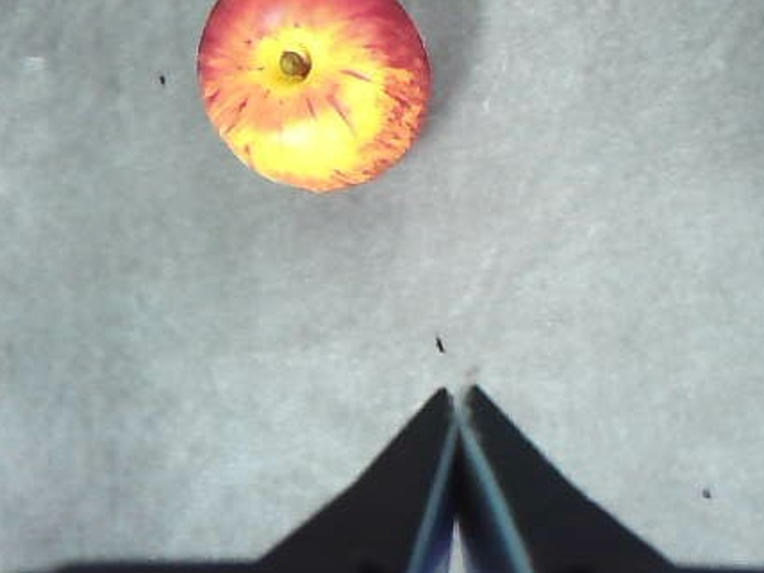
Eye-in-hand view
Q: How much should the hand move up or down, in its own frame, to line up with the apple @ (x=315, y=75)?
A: up 0.033 metres
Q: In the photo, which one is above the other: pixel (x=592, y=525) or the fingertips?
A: the fingertips
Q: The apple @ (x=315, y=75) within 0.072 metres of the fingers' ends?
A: nope
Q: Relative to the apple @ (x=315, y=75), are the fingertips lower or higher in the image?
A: lower
